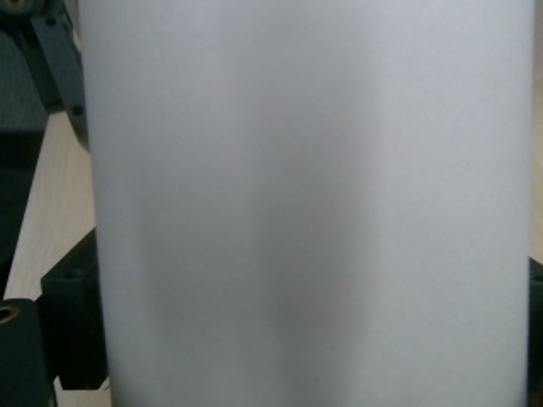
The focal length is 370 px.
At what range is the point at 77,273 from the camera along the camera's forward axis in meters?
0.07

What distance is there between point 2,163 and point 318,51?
15.84 inches

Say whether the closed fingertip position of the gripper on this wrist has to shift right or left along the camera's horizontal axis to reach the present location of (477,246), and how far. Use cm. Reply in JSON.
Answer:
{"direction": "right", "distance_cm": 3.0}

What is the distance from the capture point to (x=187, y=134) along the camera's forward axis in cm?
5.1

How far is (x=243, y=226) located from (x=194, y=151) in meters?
0.01

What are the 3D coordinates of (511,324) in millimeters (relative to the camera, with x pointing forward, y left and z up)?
(63, -39, -20)

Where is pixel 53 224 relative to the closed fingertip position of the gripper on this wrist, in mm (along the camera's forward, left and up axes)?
(83, 122, -5)

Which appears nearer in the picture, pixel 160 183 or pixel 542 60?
pixel 160 183

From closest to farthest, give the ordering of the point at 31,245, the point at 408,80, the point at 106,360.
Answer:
1. the point at 408,80
2. the point at 106,360
3. the point at 31,245

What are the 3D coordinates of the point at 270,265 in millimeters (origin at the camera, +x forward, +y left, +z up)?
(53, 0, -9)

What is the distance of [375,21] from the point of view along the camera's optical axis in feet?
0.15

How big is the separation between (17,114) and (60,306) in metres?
1.07

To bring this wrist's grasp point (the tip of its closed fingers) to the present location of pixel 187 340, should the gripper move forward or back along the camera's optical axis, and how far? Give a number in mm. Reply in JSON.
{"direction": "back", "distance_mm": 55}

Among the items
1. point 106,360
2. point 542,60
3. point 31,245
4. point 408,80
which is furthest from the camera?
point 542,60

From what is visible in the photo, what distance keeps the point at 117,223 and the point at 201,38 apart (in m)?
0.03

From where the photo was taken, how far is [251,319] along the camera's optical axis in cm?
5.6

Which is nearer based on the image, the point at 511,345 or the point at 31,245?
the point at 511,345

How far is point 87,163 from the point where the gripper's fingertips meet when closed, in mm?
157

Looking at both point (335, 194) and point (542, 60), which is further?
point (542, 60)

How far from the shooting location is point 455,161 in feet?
0.18

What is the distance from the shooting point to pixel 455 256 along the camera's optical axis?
5.6 cm

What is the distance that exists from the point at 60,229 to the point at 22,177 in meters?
0.15

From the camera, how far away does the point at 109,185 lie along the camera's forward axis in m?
0.06

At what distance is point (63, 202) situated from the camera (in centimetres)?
20.3

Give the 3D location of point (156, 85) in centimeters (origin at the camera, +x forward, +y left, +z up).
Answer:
(5.1, 1.6, 1.7)

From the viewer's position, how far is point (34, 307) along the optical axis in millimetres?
64
